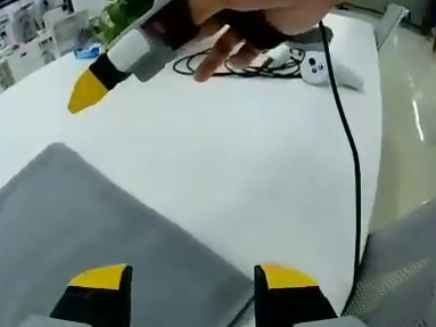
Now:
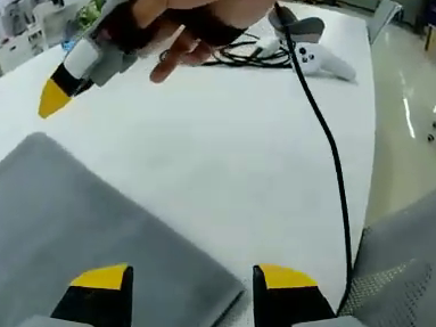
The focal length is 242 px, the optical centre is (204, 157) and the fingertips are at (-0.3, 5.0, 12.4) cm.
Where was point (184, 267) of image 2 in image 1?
[202, 272]
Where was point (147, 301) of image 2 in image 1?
[161, 304]
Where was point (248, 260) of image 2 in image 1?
[255, 262]
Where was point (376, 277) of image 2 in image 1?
[381, 280]
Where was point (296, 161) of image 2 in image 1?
[308, 168]
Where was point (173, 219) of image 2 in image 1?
[194, 227]
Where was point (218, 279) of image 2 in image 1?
[232, 283]
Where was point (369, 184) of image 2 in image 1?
[375, 190]
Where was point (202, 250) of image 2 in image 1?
[219, 255]
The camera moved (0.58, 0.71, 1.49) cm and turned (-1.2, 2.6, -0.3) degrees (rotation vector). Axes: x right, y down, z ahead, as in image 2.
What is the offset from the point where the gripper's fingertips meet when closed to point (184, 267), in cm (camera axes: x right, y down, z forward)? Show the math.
Match in image 1: (202, 272)
Lens distortion: too large to triangulate
Estimated depth ≈ 18.2 cm
Right of the camera ≈ -1.6 cm
Down from the camera ≈ 8.9 cm
From the fingertips = (right, down, depth) - fingertips = (-1.6, 8.9, 18.2) - (-0.3, 5.0, 12.4) = (-1.3, 3.9, 5.8) cm
Between the fingers? no
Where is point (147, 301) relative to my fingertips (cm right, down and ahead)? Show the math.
Match in image 1: (161, 304)
Lens distortion: too large to triangulate
Estimated depth ≈ 16.0 cm
Right of the camera ≈ -4.4 cm
Down from the camera ≈ 11.1 cm
From the fingertips = (right, down, depth) - fingertips = (-4.4, 11.1, 16.0) - (-0.3, 5.0, 12.4) = (-4.1, 6.1, 3.6) cm
Between the fingers? no
